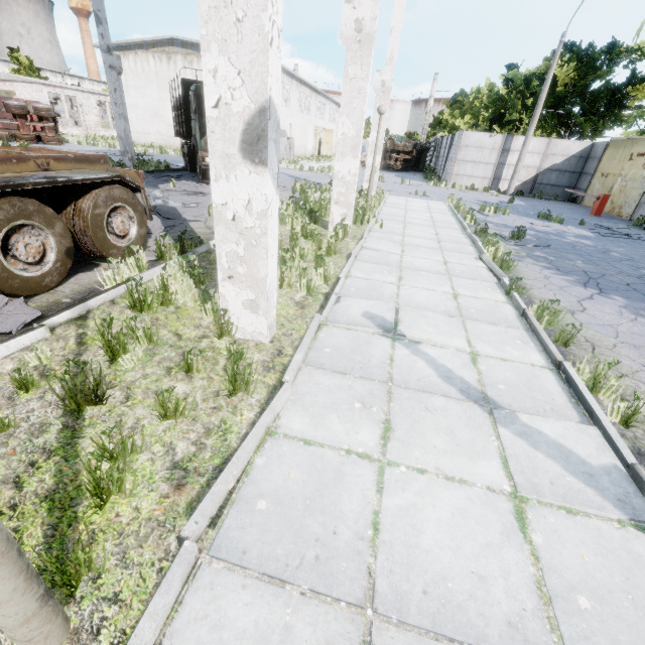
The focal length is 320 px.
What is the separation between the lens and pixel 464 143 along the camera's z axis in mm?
23234

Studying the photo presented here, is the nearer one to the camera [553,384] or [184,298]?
[553,384]

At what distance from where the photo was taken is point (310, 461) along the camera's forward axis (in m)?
2.55

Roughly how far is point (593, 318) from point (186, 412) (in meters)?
6.37

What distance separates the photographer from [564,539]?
2186 millimetres

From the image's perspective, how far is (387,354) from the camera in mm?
3961

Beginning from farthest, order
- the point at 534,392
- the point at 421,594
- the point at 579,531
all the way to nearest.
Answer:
the point at 534,392
the point at 579,531
the point at 421,594

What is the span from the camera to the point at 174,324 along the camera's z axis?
13.6 ft

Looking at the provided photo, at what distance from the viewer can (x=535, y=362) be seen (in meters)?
4.10

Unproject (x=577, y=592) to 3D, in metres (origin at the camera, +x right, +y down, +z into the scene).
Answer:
(1.52, 1.61, 1.92)

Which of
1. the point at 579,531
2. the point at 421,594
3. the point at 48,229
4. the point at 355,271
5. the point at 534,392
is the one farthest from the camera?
the point at 355,271

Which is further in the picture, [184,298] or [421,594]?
[184,298]

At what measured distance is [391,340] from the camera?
426 centimetres

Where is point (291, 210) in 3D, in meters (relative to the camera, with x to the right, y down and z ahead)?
(-0.99, -3.60, 10.34)

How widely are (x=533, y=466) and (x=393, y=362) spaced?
1.63 metres

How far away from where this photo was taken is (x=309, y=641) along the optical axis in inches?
64.2

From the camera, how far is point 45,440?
2496 millimetres

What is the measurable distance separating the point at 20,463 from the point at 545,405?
4.64 metres

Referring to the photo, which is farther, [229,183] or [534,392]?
[534,392]

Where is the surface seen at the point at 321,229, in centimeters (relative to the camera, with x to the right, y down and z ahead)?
(-1, -269, 929)

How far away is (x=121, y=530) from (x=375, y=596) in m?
1.57

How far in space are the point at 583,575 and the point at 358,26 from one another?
944 centimetres

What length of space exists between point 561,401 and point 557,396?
0.08m
